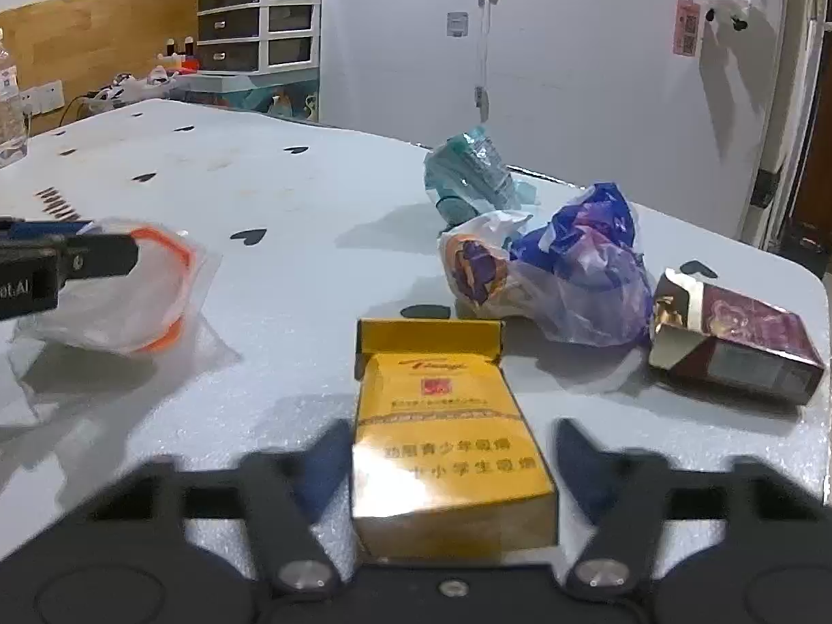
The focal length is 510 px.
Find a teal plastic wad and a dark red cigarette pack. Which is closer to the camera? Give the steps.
Teal plastic wad: at (471, 175), depth ≈ 32.6 cm
Dark red cigarette pack: at (741, 338), depth ≈ 20.9 cm
Compare the depths: 20.9 < 32.6
Closer to the camera: dark red cigarette pack
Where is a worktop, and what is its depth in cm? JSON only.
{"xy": [284, 349], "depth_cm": 23.5}
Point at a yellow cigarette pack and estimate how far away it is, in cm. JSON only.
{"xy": [448, 444], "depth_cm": 12.6}
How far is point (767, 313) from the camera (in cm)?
23.3
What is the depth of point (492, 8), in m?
0.948
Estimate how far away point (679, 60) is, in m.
0.774
